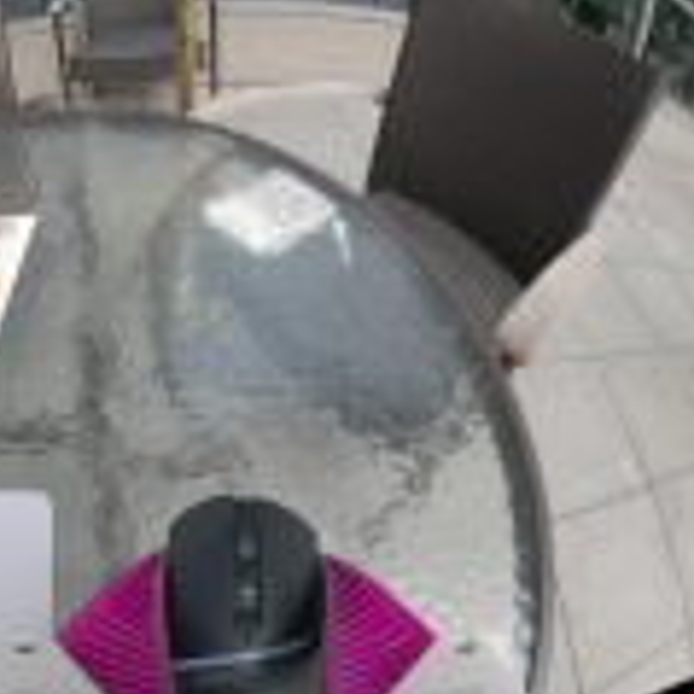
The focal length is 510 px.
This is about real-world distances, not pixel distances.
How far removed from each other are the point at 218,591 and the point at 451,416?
0.229 meters

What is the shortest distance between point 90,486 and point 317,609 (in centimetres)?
17.5

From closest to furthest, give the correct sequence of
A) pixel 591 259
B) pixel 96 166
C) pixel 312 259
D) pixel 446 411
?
pixel 446 411 < pixel 312 259 < pixel 96 166 < pixel 591 259

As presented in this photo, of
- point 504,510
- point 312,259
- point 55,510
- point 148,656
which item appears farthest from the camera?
point 312,259

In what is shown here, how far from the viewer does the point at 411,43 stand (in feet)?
2.921

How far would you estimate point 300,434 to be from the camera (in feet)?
0.967

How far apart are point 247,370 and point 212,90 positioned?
1.796 metres

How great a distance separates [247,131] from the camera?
2.048 metres

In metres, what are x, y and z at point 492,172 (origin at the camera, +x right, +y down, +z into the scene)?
(0.299, -0.338, 0.934)

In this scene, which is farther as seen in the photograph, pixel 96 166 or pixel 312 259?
pixel 96 166

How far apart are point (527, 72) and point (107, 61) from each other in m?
1.487

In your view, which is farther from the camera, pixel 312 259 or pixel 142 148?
pixel 142 148

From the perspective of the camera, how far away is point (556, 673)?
2.944 ft

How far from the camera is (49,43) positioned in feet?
6.423

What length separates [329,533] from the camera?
259 millimetres

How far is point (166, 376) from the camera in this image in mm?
301

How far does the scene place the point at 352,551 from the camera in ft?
0.840

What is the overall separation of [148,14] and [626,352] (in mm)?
2352

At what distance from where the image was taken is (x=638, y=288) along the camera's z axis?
1874mm

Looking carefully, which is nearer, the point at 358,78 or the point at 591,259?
the point at 591,259

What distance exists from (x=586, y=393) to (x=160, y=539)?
1457 mm

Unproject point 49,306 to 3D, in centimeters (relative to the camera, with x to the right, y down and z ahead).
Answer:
(-20.8, -3.1, 31.7)

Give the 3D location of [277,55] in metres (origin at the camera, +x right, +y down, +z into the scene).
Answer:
(-0.291, -1.544, 2.370)
